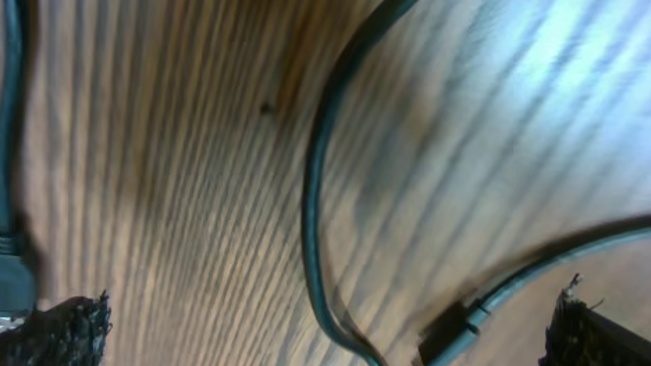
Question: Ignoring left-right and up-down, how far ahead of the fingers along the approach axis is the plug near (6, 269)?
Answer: about 3.6 centimetres

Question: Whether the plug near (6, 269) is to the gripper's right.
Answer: no

